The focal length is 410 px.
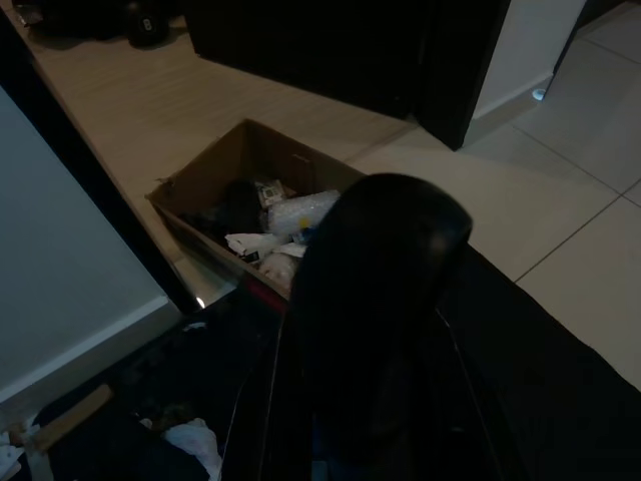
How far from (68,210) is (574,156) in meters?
1.11

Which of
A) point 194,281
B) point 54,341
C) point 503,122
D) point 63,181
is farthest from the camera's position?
point 503,122

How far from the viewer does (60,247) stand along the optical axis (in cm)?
55.6

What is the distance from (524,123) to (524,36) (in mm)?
260

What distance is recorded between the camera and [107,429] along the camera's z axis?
705mm

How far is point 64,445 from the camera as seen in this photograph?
0.70m

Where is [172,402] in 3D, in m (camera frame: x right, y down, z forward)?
(-0.259, 0.293, 0.725)

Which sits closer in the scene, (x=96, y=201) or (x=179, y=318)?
(x=96, y=201)

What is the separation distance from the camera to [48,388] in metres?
0.72

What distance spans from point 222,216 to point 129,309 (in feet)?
0.91

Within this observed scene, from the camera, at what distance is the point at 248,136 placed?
934 millimetres

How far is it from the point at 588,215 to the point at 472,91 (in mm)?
390

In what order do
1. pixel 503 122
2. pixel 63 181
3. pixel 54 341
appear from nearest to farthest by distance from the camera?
pixel 63 181 < pixel 54 341 < pixel 503 122

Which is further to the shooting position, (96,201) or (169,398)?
(169,398)

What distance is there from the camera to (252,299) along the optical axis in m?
0.83

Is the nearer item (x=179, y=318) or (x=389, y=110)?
(x=179, y=318)

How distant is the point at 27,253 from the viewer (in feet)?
1.74

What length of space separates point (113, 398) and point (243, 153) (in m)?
0.57

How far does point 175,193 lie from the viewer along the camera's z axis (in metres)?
0.83

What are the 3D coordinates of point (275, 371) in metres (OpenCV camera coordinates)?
(-0.007, 0.023, 0.071)

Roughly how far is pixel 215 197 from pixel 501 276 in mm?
651

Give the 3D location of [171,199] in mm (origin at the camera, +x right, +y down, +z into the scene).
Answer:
(-298, -78, 827)

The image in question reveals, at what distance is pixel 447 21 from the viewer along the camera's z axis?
2.927ft
